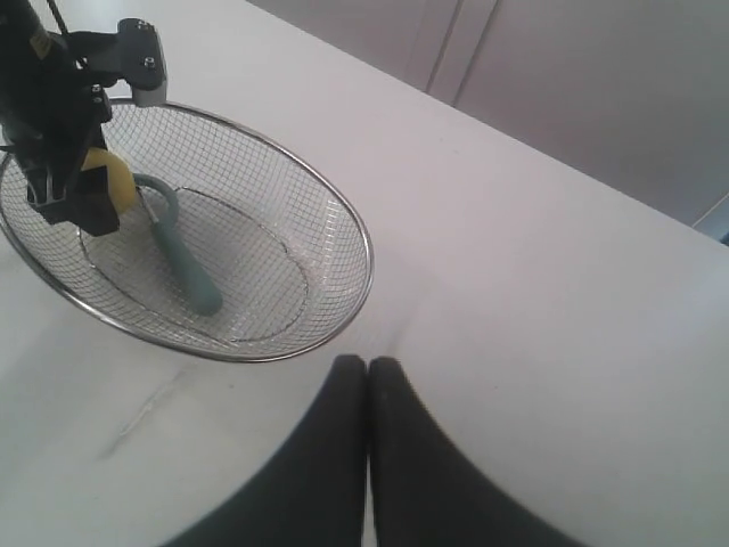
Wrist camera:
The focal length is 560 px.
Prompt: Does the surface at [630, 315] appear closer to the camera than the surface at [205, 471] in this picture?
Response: no

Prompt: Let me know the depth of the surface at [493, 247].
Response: Somewhere near 57.9 centimeters.

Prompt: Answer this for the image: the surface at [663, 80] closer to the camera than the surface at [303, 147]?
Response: no

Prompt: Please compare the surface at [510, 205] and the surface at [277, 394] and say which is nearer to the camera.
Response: The surface at [277, 394], by the look of it.

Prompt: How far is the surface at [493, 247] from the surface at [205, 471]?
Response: Straight line: 34.4 centimeters.

